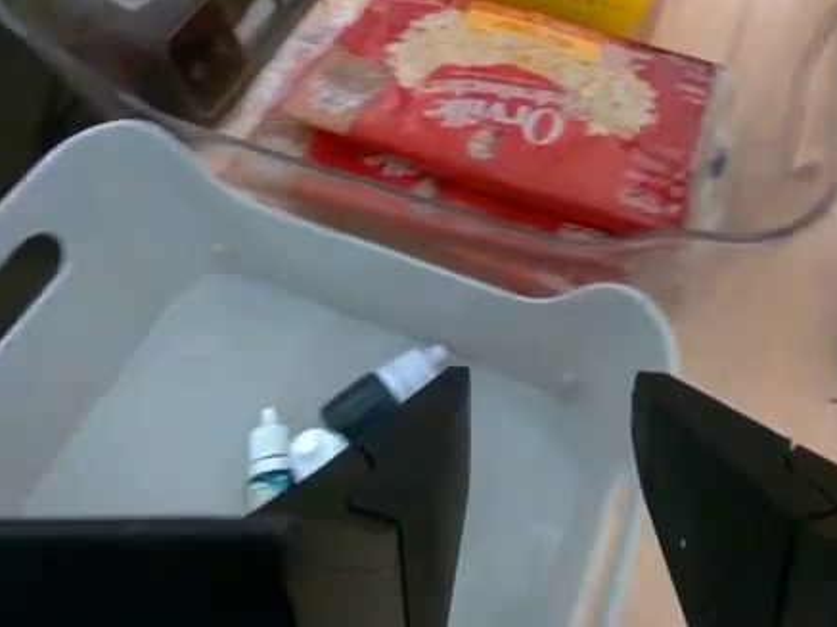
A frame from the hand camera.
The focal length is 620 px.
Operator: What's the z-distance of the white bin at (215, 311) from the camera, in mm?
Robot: 246 mm
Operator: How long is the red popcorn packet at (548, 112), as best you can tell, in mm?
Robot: 159 mm
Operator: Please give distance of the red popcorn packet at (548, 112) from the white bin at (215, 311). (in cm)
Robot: 15.4 cm
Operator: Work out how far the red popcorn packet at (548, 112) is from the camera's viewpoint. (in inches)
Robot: 9.5 in
